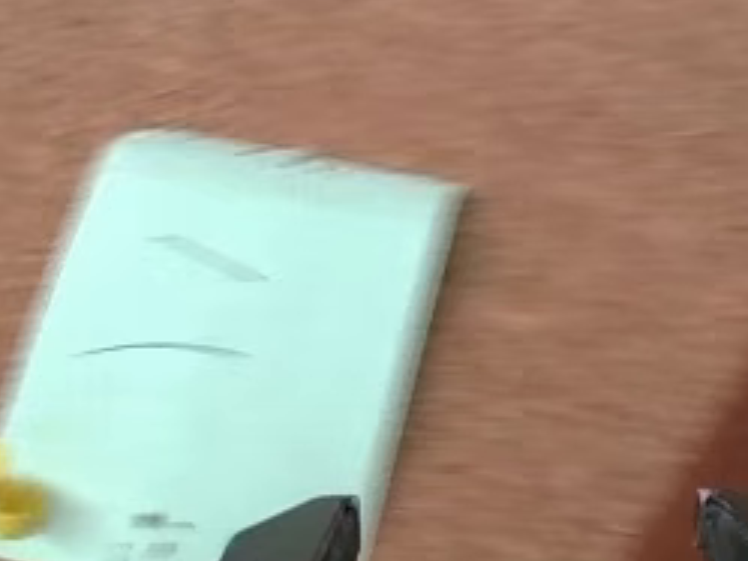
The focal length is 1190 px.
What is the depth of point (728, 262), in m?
0.168
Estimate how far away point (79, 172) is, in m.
0.174
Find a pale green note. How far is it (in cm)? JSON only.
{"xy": [235, 304], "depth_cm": 16.0}
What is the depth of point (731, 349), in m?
0.160
